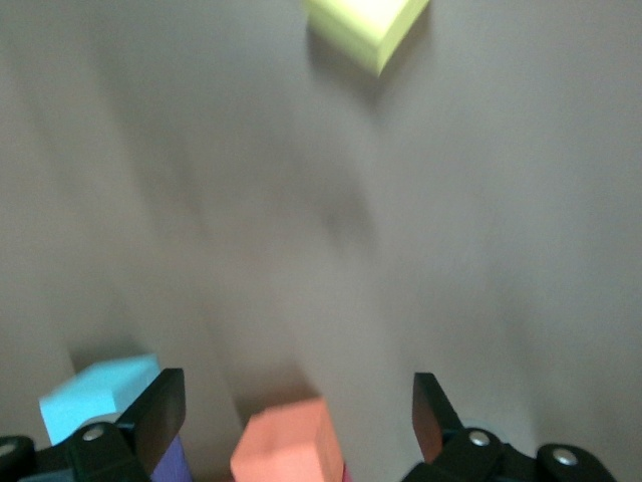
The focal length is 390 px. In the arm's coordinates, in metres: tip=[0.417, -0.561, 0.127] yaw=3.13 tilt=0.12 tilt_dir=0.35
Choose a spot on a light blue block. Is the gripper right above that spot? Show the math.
Light blue block: at (105, 387)
Going straight down, the gripper lands at: (330, 304)
Gap right in the image ≈ -0.158 m
Gap up in the image ≈ -0.051 m
Image right, in the arm's axes = (cos(yaw), sin(yaw)) = (cos(3.13), sin(3.13)) = (-1.000, 0.012)
Image up, in the arm's axes = (-sin(yaw), cos(yaw)) = (-0.012, -1.000)
Move = gap right * image right + gap up * image up = -0.158 * (-1.000, 0.012) + (-0.051) * (-0.012, -1.000) = (0.159, 0.049) m
New position = tip + move = (0.417, -0.561) + (0.159, 0.049) = (0.576, -0.512) m
Length of the move = sqrt(0.159^2 + 0.049^2) = 0.166 m
Lined up (within 0.02 m)? 0.166 >= 0.02, so no
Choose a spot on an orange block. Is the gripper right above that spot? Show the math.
Orange block: at (288, 444)
Going straight down, the gripper lands at: (330, 304)
Gap right in the image ≈ -0.025 m
Gap up in the image ≈ -0.082 m
Image right, in the arm's axes = (cos(yaw), sin(yaw)) = (cos(3.13), sin(3.13)) = (-1.000, 0.012)
Image up, in the arm's axes = (-sin(yaw), cos(yaw)) = (-0.012, -1.000)
Move = gap right * image right + gap up * image up = -0.025 * (-1.000, 0.012) + (-0.082) * (-0.012, -1.000) = (0.026, 0.082) m
New position = tip + move = (0.417, -0.561) + (0.026, 0.082) = (0.443, -0.479) m
Length of the move = sqrt(0.026^2 + 0.082^2) = 0.086 m
Lined up (within 0.02 m)? 0.086 >= 0.02, so no
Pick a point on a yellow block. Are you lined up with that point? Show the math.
Yellow block: at (368, 29)
Going straight down, the gripper lands at: (330, 304)
Gap right in the image ≈ 0.030 m
Gap up in the image ≈ 0.173 m
Image right, in the arm's axes = (cos(yaw), sin(yaw)) = (cos(3.13), sin(3.13)) = (-1.000, 0.012)
Image up, in the arm's axes = (-sin(yaw), cos(yaw)) = (-0.012, -1.000)
Move = gap right * image right + gap up * image up = 0.030 * (-1.000, 0.012) + 0.173 * (-0.012, -1.000) = (-0.032, -0.173) m
New position = tip + move = (0.417, -0.561) + (-0.032, -0.173) = (0.385, -0.734) m
Length of the move = sqrt((-0.032)^2 + (-0.173)^2) = 0.176 m
Lined up (within 0.02 m)? 0.176 >= 0.02, so no
